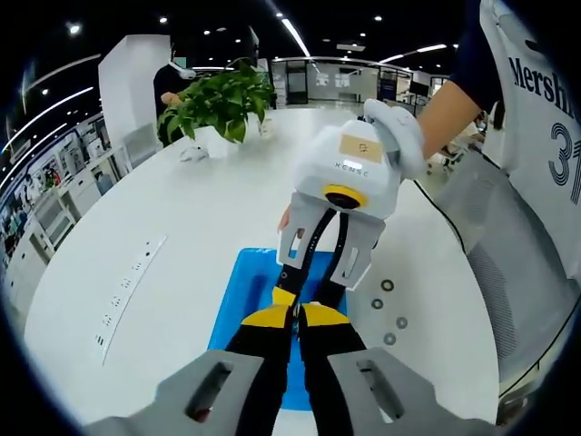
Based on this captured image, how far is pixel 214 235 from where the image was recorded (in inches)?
12.60

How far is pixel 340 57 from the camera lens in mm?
4499

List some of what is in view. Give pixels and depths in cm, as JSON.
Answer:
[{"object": "potted plant", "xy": [217, 101], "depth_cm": 44.4}]

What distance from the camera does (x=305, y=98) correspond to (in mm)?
5668

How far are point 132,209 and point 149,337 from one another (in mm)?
409

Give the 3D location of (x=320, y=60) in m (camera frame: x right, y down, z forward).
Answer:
(0.892, -5.274, 4.711)

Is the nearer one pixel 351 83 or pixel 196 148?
pixel 196 148

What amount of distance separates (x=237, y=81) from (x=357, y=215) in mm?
592

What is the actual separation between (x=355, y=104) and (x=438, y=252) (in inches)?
261.61

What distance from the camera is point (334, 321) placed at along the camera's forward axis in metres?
0.087

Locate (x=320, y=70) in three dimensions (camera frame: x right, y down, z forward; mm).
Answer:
(869, -4979, 4964)

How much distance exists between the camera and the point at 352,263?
0.495ft

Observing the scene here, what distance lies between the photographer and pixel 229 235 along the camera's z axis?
31.8cm

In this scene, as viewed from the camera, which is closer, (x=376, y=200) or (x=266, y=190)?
(x=376, y=200)

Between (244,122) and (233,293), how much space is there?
19.91 inches

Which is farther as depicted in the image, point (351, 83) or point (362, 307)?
point (351, 83)

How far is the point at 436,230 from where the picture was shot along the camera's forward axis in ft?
0.991

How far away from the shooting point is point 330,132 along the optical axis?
0.109m
